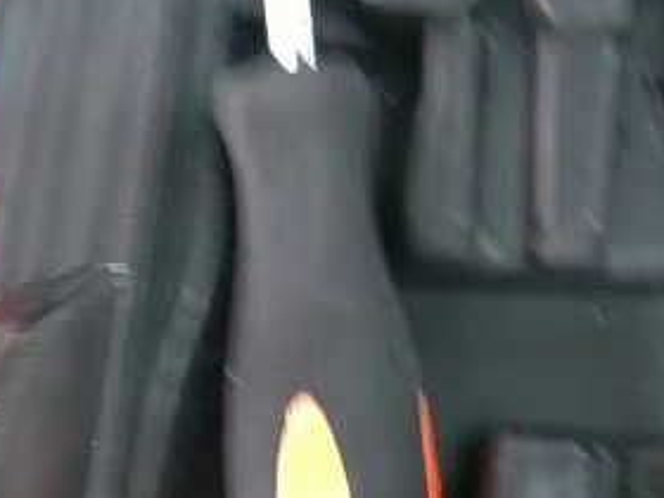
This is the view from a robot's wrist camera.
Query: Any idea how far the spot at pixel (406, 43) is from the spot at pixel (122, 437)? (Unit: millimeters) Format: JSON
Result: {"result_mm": 60}
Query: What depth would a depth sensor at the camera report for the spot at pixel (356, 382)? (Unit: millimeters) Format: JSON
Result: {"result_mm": 104}
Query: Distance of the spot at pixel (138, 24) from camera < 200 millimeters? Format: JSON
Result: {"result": true}
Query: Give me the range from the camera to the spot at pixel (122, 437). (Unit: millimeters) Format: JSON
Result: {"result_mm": 104}
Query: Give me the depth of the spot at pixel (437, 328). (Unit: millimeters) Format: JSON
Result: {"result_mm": 119}
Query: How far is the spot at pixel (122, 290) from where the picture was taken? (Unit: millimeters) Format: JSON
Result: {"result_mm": 106}
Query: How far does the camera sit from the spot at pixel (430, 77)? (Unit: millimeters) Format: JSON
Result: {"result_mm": 118}
